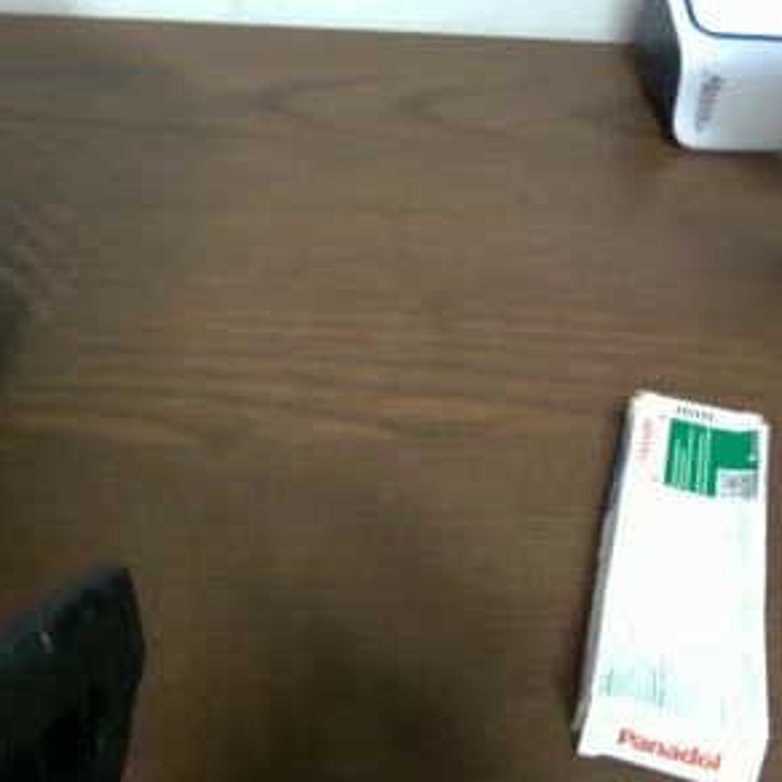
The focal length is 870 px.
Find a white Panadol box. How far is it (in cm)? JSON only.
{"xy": [676, 665], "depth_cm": 25.6}
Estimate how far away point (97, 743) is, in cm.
8.7
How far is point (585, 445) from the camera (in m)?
0.345
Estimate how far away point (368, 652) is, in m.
0.273
